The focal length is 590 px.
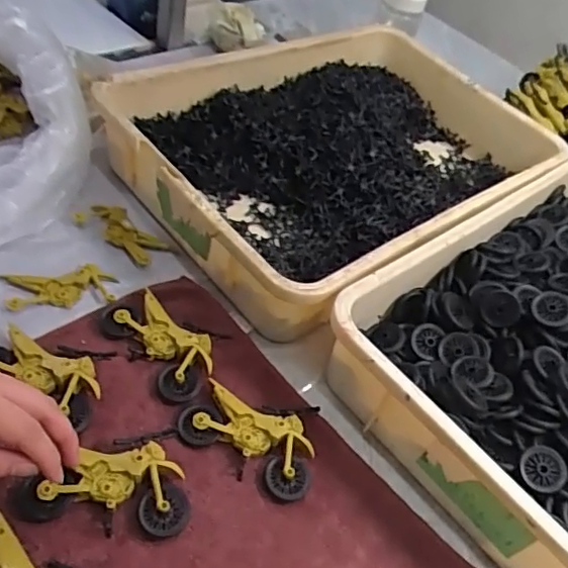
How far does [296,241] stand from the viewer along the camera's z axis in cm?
66.9

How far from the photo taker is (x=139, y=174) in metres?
0.63

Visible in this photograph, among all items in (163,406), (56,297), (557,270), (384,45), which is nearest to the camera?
(163,406)

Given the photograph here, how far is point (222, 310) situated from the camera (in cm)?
58.0

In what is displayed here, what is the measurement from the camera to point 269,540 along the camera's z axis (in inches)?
17.60

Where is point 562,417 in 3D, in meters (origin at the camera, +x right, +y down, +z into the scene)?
(0.244, 0.117, 0.519)

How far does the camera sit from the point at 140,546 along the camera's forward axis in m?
0.43

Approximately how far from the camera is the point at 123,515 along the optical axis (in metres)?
0.44

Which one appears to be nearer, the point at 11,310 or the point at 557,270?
the point at 11,310

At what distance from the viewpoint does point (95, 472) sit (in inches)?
17.32

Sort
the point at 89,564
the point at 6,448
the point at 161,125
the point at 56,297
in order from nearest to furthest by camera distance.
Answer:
the point at 6,448
the point at 89,564
the point at 56,297
the point at 161,125

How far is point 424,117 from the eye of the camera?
0.89 meters

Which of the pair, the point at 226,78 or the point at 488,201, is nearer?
the point at 488,201

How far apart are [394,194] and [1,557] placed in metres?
0.52

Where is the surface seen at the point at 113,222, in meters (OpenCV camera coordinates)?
(-0.181, -0.065, 0.629)

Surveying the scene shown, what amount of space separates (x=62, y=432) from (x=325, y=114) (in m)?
0.51

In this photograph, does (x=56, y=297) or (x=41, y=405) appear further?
(x=56, y=297)

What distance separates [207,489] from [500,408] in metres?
0.26

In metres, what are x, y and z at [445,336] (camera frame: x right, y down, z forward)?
(0.156, 0.051, 0.575)

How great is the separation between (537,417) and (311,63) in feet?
1.81

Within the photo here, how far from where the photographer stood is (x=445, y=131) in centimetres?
88.7

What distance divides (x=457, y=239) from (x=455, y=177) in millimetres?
270

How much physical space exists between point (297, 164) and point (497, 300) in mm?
277
